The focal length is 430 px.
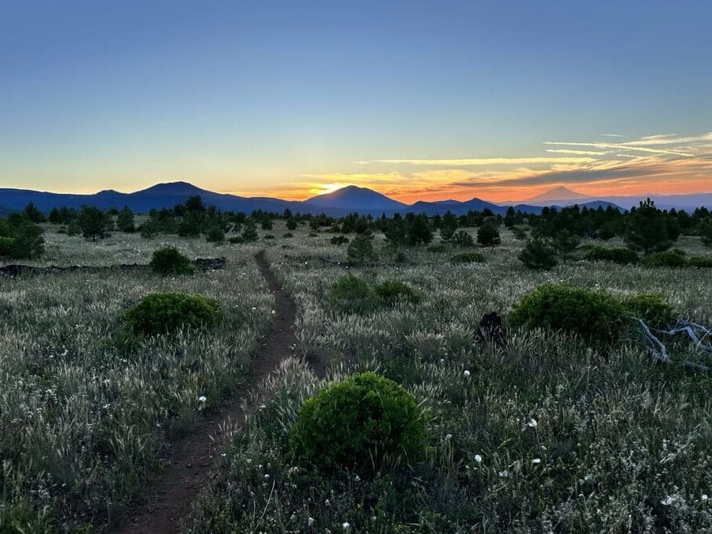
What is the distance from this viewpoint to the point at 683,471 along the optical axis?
397 centimetres

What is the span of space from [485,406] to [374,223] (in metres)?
62.3

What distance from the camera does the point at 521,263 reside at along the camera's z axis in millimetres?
23130

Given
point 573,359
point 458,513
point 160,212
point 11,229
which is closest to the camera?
point 458,513

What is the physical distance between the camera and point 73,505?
12.1 ft

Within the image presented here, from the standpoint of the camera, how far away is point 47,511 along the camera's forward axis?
3423 millimetres

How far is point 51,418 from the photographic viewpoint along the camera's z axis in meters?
4.88

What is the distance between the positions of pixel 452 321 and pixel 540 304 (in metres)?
1.81

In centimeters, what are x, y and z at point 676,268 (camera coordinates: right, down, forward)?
(1442, 8, 1999)

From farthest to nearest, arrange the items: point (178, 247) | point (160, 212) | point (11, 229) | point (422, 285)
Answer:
point (160, 212)
point (178, 247)
point (11, 229)
point (422, 285)

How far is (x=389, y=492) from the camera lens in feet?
12.5

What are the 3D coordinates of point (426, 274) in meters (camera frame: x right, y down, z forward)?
(2.84, 0.33, 17.68)

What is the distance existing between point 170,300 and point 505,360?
6.65 meters

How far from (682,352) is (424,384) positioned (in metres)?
4.80

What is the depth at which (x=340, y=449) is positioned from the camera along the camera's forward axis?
13.8 ft

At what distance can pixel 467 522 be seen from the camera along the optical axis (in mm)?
3587

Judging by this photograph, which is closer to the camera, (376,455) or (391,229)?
(376,455)

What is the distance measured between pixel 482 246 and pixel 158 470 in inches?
1349

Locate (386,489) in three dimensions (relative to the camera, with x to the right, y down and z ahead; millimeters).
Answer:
(269, 1986, 3856)

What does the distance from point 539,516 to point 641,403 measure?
246 cm

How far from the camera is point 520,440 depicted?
4582 millimetres

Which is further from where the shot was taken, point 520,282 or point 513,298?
point 520,282
